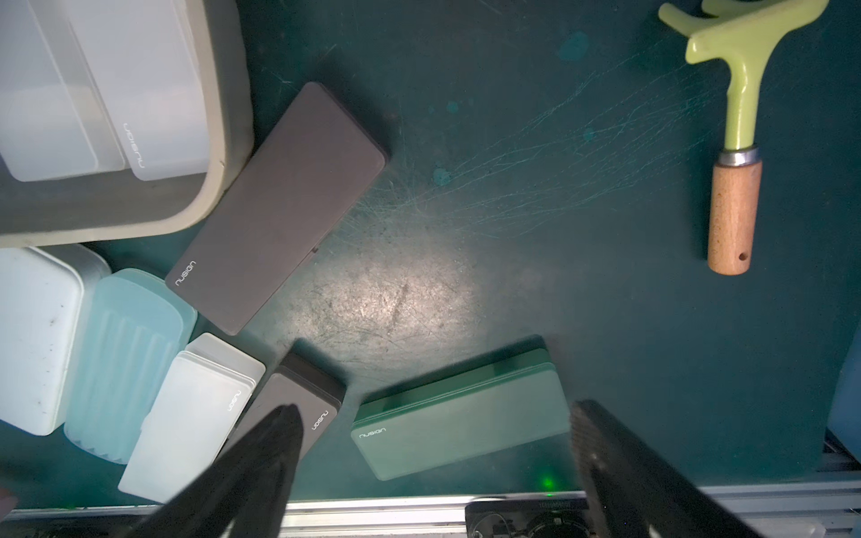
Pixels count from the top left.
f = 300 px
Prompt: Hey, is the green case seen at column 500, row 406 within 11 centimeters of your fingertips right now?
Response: Nope

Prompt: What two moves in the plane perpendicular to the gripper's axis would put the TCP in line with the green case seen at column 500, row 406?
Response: 6.2 centimeters right, 14.3 centimeters down

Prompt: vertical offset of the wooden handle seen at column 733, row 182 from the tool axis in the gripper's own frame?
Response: 4.1 centimeters up

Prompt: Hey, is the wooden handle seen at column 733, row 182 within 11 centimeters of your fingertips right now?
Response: Nope

